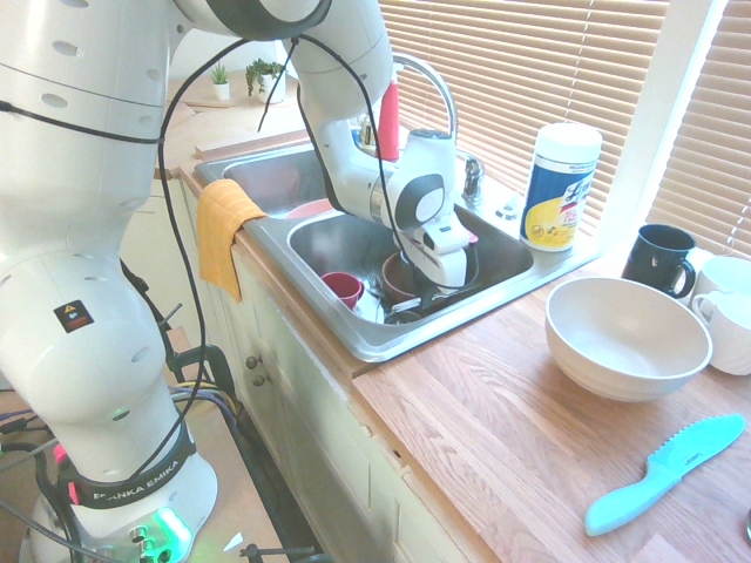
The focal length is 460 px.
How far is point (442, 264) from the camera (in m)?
0.754
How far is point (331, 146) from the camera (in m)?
0.654
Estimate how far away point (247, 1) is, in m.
0.319
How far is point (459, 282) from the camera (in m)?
0.780
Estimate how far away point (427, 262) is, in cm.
81.4
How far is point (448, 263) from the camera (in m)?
0.757
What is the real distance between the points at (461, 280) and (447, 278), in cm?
3.1
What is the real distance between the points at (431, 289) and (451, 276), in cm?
11.5
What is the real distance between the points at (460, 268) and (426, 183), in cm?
16.9
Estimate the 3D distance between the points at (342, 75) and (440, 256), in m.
0.355
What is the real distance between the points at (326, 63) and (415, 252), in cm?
43.5
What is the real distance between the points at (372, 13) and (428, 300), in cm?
54.9
